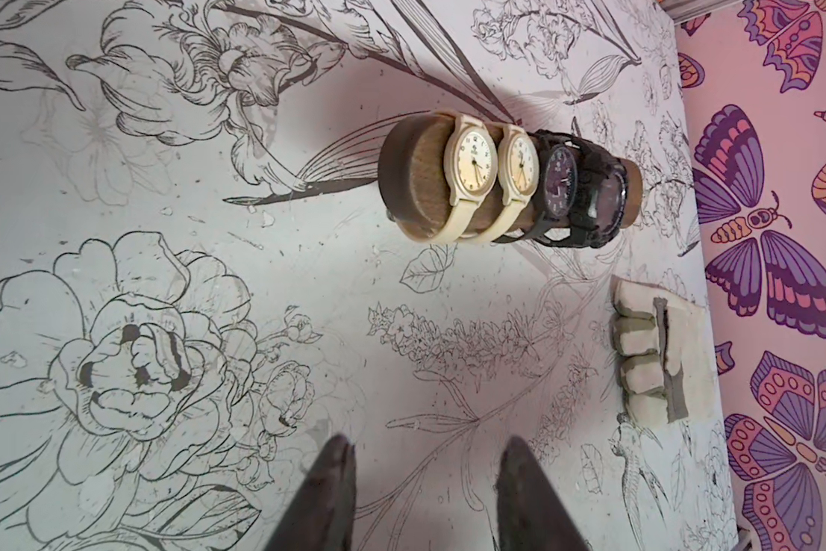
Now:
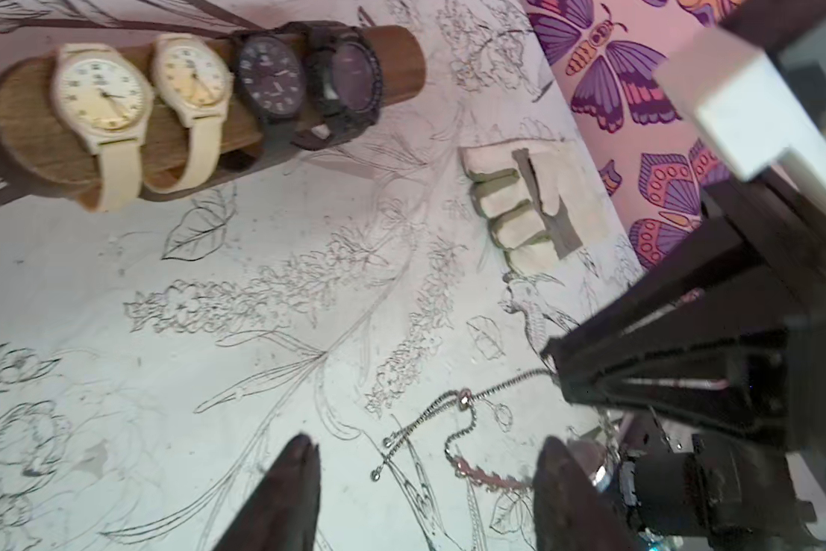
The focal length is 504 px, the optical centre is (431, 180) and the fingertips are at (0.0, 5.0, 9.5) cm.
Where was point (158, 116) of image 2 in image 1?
[489, 187]
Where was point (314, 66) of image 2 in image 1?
[587, 184]
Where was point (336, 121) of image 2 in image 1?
[582, 233]
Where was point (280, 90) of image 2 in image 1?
[559, 194]
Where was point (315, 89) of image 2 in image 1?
[582, 204]
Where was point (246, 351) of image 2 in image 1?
[429, 389]
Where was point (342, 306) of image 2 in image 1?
[499, 383]
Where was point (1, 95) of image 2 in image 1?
[420, 140]
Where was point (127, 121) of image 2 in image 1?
[479, 187]
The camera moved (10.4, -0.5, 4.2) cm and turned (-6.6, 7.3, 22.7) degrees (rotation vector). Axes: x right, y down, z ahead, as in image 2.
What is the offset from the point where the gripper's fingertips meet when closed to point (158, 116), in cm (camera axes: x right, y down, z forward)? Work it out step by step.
Same point in image 1: (489, 187)
Lens distortion: small
Corrected for the turn = (489, 187) rotated by (6.6, -7.3, -22.7) degrees = (413, 120)
Disparity in x = 413 - 158 = 255 px
Pixels from centre = 413 - 431 = -18 px
Depth = (focal length · move right - pixels from centre · move ahead) / disparity = (504 · 10.4 - (-18) · 4.2) / 255 = (5241.6 - (-75.6)) / 255 = 5317.2 / 255 = 20.9 cm
Right of the camera ≈ -11.3 cm
Down from the camera ≈ -2.5 cm
Offset = (right, down, depth) - fingertips = (-11.3, -2.5, 20.9) - (0.0, 5.0, 9.5) = (-11.3, -7.5, 11.4) cm
Would the fingertips close on that exact spot? no
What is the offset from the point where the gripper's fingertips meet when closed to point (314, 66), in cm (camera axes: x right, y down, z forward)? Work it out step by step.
Same point in image 1: (587, 184)
Lens distortion: small
Corrected for the turn = (587, 184) rotated by (6.6, -7.3, -22.7) degrees = (500, 81)
Disparity in x = 500 - 314 = 186 px
Pixels from centre = 500 - 431 = 69 px
Depth = (focal length · move right - pixels from centre · move ahead) / disparity = (504 · 10.4 - 69 · 4.2) / 186 = (5241.6 - 289.8) / 186 = 4951.8 / 186 = 26.6 cm
Right of the camera ≈ -6.2 cm
Down from the camera ≈ -5.6 cm
Offset = (right, down, depth) - fingertips = (-6.2, -5.6, 26.6) - (0.0, 5.0, 9.5) = (-6.2, -10.6, 17.1) cm
Would the fingertips close on that exact spot? no
